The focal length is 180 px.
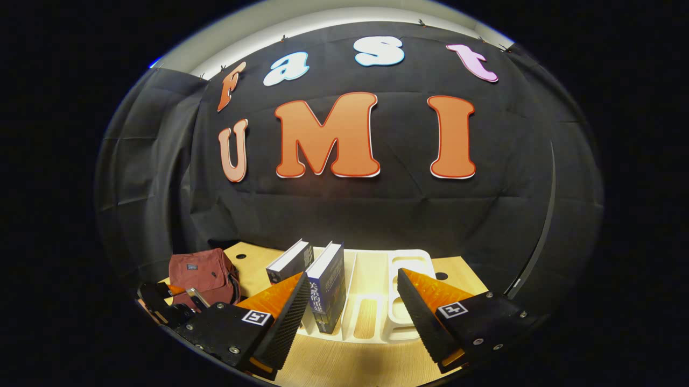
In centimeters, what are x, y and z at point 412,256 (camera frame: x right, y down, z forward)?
(15.6, 15.6, 36.0)

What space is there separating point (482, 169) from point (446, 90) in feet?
0.981

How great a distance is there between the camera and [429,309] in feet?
0.233

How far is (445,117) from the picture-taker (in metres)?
0.381

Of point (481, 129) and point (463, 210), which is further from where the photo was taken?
point (463, 210)

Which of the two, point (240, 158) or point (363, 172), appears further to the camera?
point (240, 158)

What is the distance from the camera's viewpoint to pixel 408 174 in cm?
46.4

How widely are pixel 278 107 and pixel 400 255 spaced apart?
64.4 centimetres

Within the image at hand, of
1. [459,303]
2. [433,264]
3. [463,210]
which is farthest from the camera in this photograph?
[433,264]

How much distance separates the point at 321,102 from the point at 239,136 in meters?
0.377

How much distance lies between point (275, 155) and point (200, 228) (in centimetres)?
58.0

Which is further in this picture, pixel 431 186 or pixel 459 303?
pixel 431 186

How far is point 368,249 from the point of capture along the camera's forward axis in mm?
603

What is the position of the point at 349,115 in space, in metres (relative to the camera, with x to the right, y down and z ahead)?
(0.013, -0.272, 0.445)

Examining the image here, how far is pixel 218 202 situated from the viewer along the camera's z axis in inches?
29.10

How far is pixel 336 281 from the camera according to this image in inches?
12.21

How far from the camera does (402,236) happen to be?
0.550 m

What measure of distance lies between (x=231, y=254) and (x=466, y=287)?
0.955 metres

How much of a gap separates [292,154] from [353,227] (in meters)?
0.341

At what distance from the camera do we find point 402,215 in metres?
0.517

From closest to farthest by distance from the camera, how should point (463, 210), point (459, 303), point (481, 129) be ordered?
point (459, 303)
point (481, 129)
point (463, 210)

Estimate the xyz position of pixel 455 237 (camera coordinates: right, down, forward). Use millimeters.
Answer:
(397, 162, 512)

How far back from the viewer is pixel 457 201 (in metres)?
0.454
